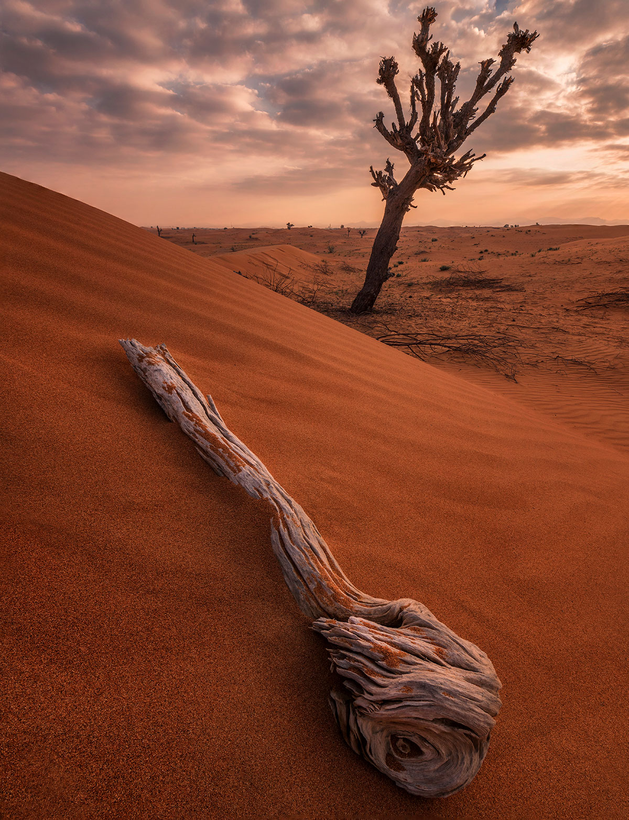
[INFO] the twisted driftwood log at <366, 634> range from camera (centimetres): 123
